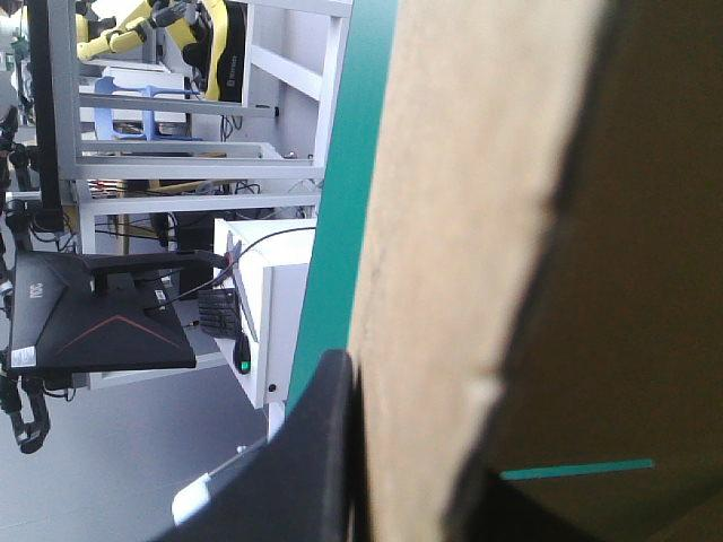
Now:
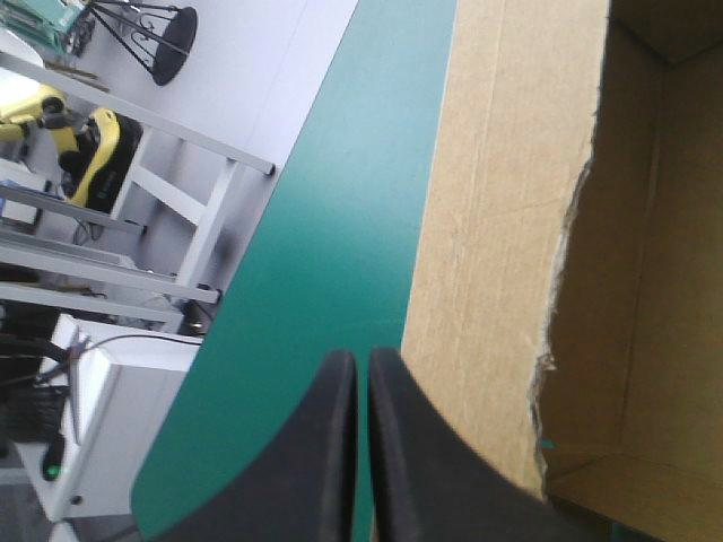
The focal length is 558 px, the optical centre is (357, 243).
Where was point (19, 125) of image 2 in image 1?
[135, 31]
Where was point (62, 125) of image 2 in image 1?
[174, 19]
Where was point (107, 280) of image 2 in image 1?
[249, 176]
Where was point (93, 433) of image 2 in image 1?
[266, 331]
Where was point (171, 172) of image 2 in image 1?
[284, 46]
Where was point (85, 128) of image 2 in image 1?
[196, 15]
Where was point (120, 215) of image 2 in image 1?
[249, 101]
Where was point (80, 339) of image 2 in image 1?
[234, 244]
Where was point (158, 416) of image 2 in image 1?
hidden
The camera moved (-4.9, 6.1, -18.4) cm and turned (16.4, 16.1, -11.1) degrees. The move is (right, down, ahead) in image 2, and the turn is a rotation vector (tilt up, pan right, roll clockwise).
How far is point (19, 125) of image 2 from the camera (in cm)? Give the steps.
Match in image 1: (135, 31)
Lens distortion: small
Without the rotation = (135, 31) rotated by (-16.4, -16.1, 11.1) degrees = (-10, 125)
Disparity in x = -10 - 19 = -29 px
Pixels from centre = -10 - 357 = -367 px
Depth = (focal length * move right - pixels from centre * move ahead) / disparity = (558 * (-4.9) - (-367) * (-18.4)) / (-29) = (-2734.2 - 6752.8) / (-29) = -9487 / (-29) = 327.1 cm
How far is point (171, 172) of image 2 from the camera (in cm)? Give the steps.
Match in image 1: (284, 46)
Lens distortion: small
Without the rotation = (284, 46) rotated by (-16.4, -16.1, 11.1) degrees = (150, 180)
Disparity in x = 150 - 171 = -21 px
Pixels from centre = 150 - 357 = -207 px
Depth = (focal length * move right - pixels from centre * move ahead) / disparity = (558 * (-4.9) - (-207) * (-18.4)) / (-21) = (-2734.2 - 3808.8) / (-21) = -6543 / (-21) = 311.6 cm
